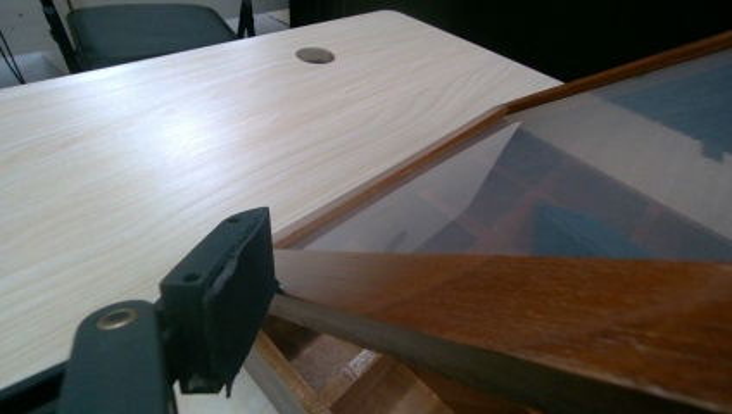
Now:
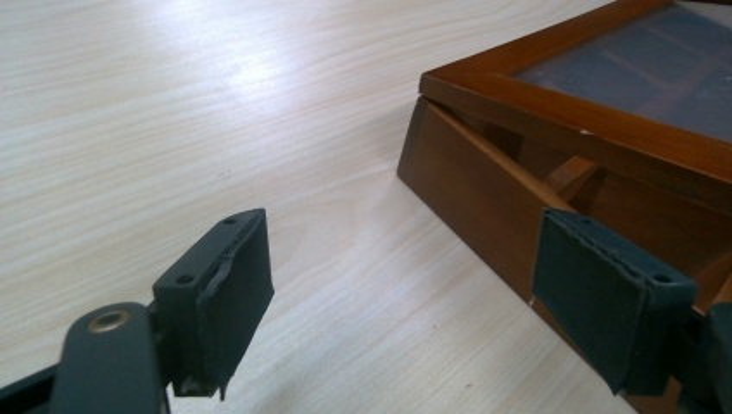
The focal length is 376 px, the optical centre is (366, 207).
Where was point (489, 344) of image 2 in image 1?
out of view
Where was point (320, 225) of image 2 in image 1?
out of view
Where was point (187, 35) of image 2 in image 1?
[28, 204]
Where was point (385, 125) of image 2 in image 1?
hidden
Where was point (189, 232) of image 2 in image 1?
out of view
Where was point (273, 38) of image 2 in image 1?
[128, 193]
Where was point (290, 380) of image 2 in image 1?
out of view
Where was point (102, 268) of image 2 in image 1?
out of view
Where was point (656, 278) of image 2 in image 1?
on the gripper
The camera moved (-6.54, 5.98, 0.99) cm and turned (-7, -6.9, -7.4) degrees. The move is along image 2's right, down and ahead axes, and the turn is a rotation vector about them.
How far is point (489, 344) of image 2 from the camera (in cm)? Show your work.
In image 1: out of view, so can't triangulate
Depth by eye ≈ 15.7 cm
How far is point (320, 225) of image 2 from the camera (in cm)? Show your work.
In image 1: out of view, so can't triangulate
Depth by eye ≈ 18.1 cm
